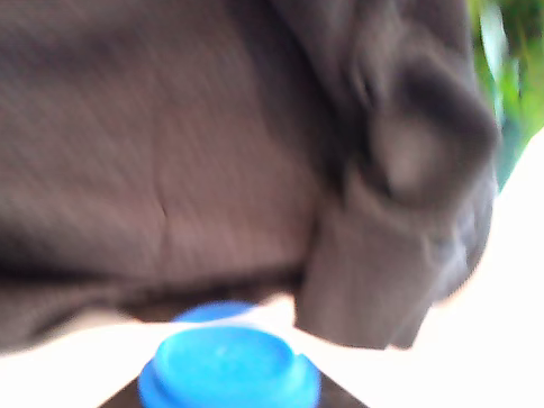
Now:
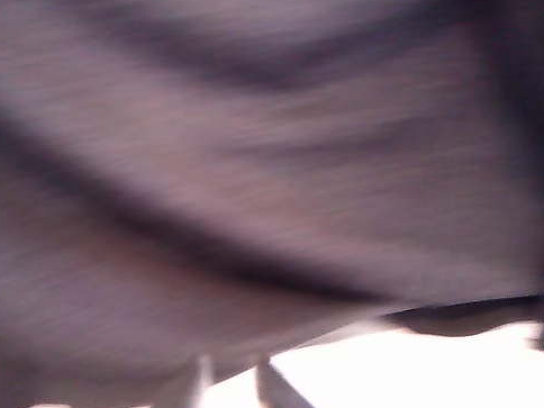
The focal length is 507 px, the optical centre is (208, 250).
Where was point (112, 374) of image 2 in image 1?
out of view
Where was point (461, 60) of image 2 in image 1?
out of view
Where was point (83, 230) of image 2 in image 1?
out of view
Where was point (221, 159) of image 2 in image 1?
out of view
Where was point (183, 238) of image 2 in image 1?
out of view
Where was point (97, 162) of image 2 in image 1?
out of view
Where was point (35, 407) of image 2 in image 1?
out of view
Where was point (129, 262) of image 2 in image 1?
out of view
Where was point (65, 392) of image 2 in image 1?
out of view
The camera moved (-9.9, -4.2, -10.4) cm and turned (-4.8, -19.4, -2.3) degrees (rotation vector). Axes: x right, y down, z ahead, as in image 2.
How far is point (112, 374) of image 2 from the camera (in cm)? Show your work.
Same point in image 1: out of view, so can't triangulate
Depth by eye ≈ 34.2 cm
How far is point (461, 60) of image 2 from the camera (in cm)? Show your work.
Same point in image 1: out of view, so can't triangulate
Depth by eye ≈ 32.6 cm
